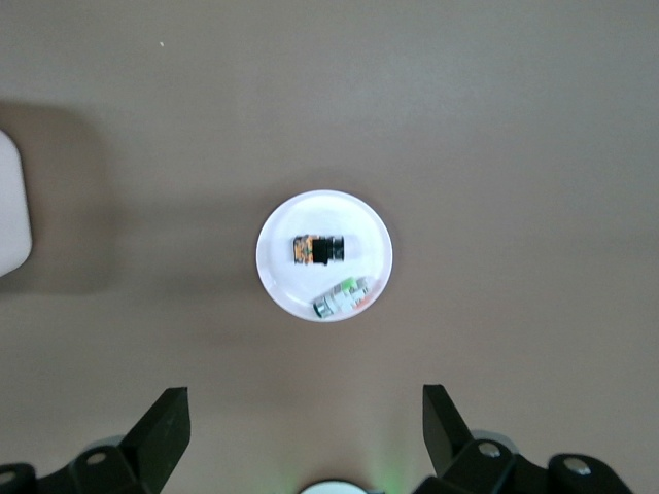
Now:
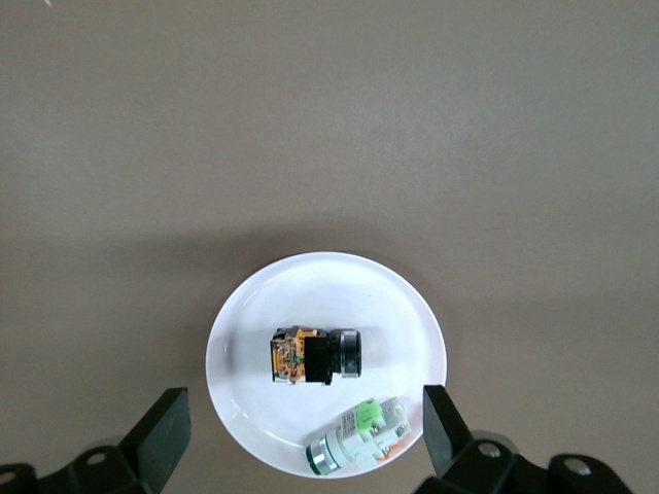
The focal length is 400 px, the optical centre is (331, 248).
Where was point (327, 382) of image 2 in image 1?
[325, 263]
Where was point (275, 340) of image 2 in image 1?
[296, 240]
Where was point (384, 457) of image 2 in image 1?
[357, 306]
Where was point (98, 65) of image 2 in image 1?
[190, 80]
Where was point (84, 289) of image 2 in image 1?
[183, 214]
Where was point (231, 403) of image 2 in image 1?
[270, 279]
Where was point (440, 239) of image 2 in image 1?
[390, 183]
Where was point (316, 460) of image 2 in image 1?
[319, 309]
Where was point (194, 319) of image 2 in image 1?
[247, 231]
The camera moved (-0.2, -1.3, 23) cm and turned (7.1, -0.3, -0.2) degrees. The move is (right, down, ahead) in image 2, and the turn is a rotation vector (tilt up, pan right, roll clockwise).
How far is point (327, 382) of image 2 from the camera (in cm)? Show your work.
Match in image 1: (325, 263)
Lens distortion: small
With the camera's turn undone = (325, 263) rotated by (-7.1, 0.3, 0.2) degrees = (327, 313)
Shift in y = 313 - 382 = -69 px
Pixels from centre = 313 - 248 = 65 px
Depth = (focal length × move down - pixels from centre × move ahead) / shift = (400 × (-1.3) - 65 × 23) / (-69) = (-520 - 1495) / (-69) = -2015 / (-69) = 29.2 cm
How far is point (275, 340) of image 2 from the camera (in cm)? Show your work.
Match in image 1: (296, 240)
Lens distortion: small
With the camera's turn undone = (296, 240) rotated by (-7.1, 0.3, 0.2) degrees = (298, 290)
Shift in y = 290 - 340 = -50 px
Pixels from centre = 290 - 248 = 42 px
Depth = (focal length × move down - pixels from centre × move ahead) / shift = (400 × (-1.3) - 42 × 23) / (-50) = (-520 - 966) / (-50) = -1486 / (-50) = 29.7 cm
